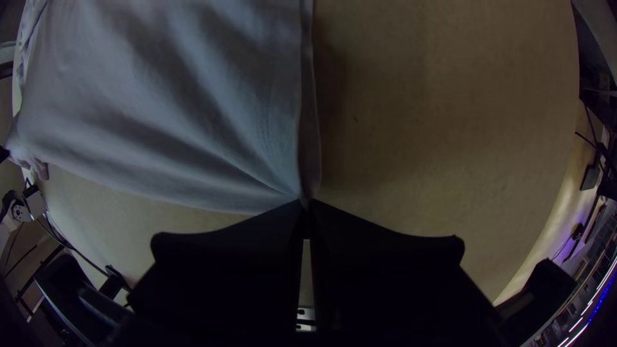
I need to know which of pixel [267, 222] and pixel [339, 141] is farther from the camera. Answer: pixel [339, 141]
Distance of pixel [267, 222] relative to pixel [327, 104]? Use centimeters. Answer: 7.3
I'd like the distance from the camera to pixel [359, 53]. Use centimeters. Answer: 10.9
How long would a straight line from pixel [332, 112] to pixel [370, 172] be? Use centimeters. Answer: 4.3
How far back from the lens is pixel [195, 101]? Use centimeters. Answer: 10.9
What is the true 3D distance from pixel [339, 141] to pixel [359, 53]? Use centimeters. Answer: 5.1
How far away does pixel [332, 112] sit from the point where this was shot? Use centimeters. Answer: 11.9
How far from the camera would you say pixel [370, 172] is? Use centimeters. Answer: 12.9
